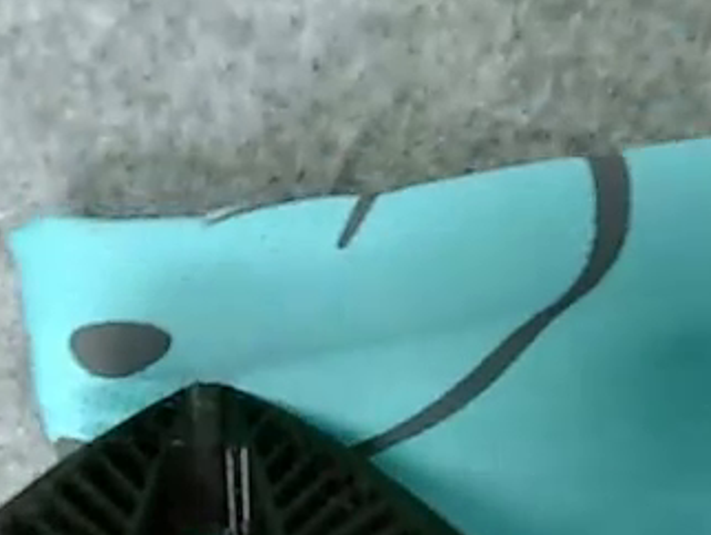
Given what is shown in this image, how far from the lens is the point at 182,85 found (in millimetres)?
108

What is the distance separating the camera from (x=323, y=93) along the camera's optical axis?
0.111 metres

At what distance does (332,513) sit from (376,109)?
0.144ft

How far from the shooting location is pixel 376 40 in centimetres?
11.0

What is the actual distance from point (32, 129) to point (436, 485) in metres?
0.064

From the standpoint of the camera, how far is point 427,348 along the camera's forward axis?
0.119 meters

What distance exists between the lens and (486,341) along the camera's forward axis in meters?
0.119

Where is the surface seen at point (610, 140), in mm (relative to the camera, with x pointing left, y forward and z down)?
(-28, 116, -14)

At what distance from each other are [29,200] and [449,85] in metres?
0.049

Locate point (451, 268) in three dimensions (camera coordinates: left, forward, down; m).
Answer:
(-0.011, 0.115, 0.000)

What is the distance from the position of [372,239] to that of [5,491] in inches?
2.15

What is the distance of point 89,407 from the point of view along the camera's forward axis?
11.5 cm

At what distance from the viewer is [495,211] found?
0.112 meters

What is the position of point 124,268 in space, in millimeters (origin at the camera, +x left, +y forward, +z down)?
(26, 110, 0)

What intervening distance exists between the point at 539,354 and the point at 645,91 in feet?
0.105

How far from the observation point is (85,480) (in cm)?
10.5

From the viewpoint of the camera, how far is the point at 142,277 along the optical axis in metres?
0.110
